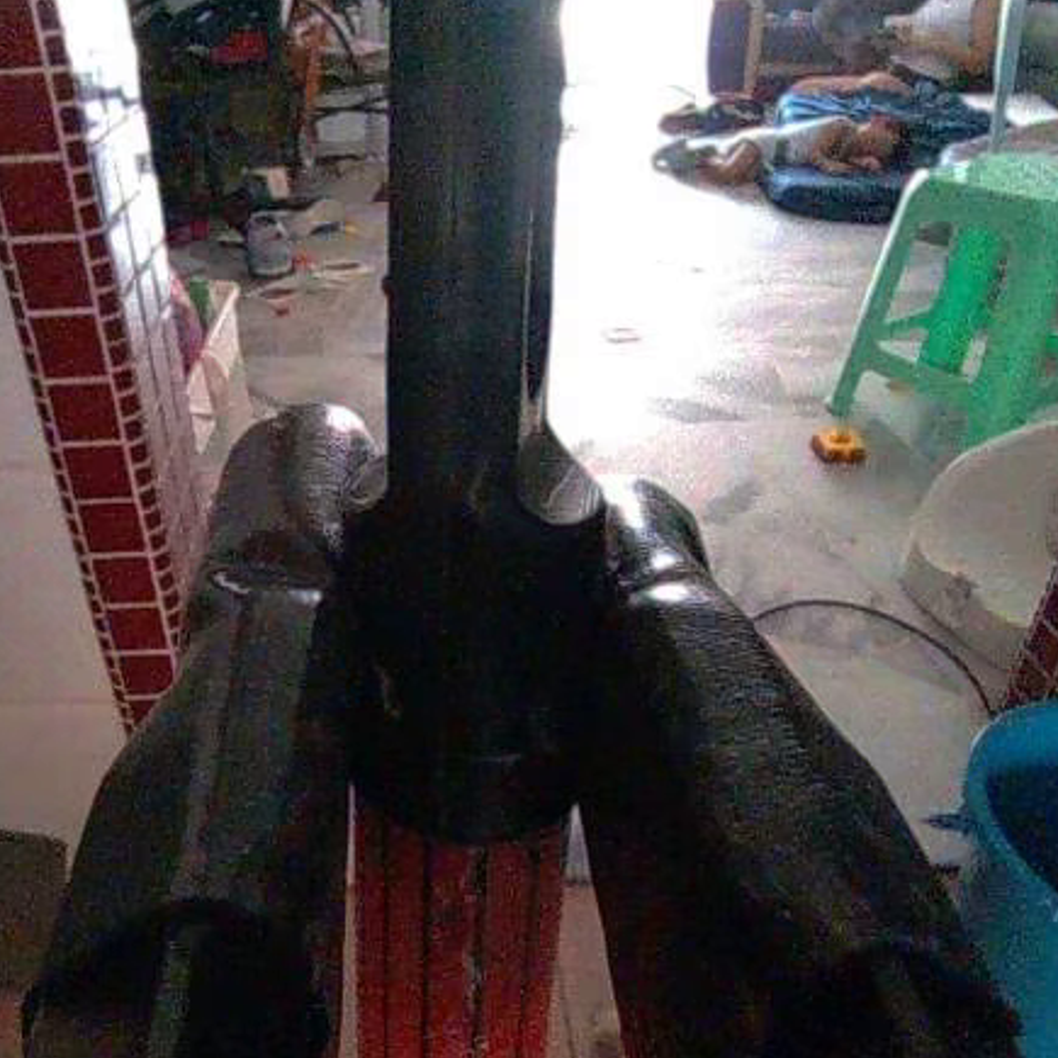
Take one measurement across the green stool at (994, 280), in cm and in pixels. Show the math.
Actual size ≈ 39.5 cm
Endpoints: (963, 409), (1025, 156)
Apparent size = sqrt((1025 - 963)^2 + (409 - 156)^2) = 260 px
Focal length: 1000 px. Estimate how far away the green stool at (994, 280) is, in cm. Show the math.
Distance = focal length * actual size / apparent size = 1000 * 39.5 / 260 = 151.9 cm
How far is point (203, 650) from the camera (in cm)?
7.3
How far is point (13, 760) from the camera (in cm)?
91.1
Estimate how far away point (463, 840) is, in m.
0.085
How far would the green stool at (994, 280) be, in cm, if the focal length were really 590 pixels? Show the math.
Distance = focal length * actual size / apparent size = 590 * 39.5 / 260 = 89.6 cm
